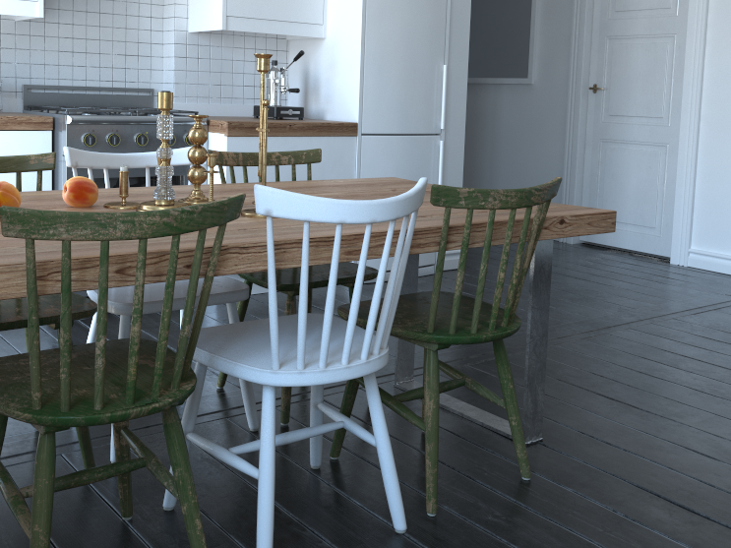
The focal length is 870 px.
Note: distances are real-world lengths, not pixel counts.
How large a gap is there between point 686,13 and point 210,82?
3.08 meters

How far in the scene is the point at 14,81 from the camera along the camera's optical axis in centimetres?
423

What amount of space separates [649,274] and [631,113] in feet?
4.10

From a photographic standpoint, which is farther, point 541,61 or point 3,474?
point 541,61

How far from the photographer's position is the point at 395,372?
312 centimetres

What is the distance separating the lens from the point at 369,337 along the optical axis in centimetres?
193

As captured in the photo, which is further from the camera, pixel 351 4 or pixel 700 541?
pixel 351 4

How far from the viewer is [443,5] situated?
4.74m

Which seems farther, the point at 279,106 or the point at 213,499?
the point at 279,106

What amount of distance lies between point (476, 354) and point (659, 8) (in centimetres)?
329

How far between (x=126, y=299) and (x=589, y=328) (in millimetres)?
2325

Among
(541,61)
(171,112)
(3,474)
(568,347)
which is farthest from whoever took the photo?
(541,61)

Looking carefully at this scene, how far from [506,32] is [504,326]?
4808 mm

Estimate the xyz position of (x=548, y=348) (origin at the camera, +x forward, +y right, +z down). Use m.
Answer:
(3.67, 0.76, 0.31)

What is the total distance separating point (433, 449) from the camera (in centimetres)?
221

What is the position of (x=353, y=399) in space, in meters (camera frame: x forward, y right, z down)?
(2.47, -0.03, 0.35)

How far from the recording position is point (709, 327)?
163 inches

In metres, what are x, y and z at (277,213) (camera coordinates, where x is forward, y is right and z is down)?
(1.73, -0.18, -0.12)

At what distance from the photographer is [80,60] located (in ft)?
14.4

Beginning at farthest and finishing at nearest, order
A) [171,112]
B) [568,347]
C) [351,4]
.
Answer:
[351,4] > [171,112] > [568,347]

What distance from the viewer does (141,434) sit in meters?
2.63

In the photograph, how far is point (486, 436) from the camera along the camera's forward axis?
2.72m

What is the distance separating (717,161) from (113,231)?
4.73m
